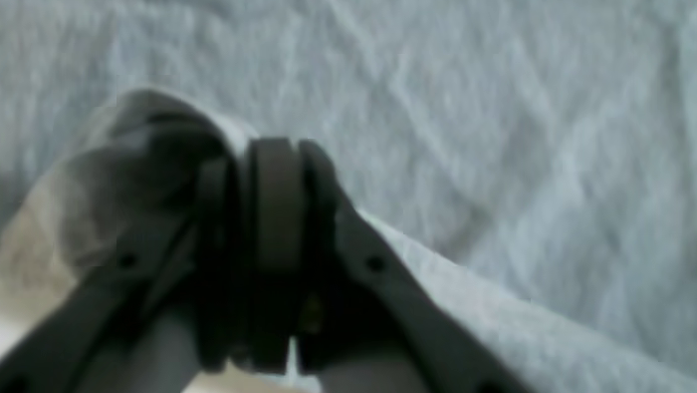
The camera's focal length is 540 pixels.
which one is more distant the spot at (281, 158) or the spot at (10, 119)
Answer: the spot at (10, 119)
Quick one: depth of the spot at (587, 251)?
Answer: 26.1 centimeters
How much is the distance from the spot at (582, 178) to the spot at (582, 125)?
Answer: 2.7 centimeters
